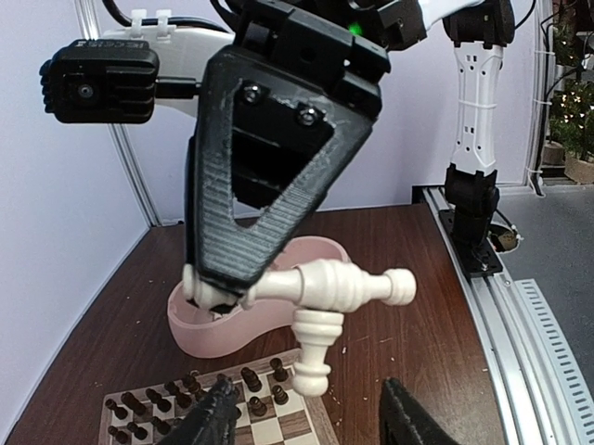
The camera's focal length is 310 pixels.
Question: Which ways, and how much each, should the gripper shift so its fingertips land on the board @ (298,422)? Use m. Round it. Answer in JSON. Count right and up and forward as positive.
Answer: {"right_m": -0.01, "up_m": -0.21, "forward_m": 0.12}

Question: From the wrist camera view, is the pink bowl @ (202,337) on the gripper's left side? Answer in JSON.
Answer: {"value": true}

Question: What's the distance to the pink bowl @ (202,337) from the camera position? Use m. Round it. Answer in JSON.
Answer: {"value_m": 0.39}

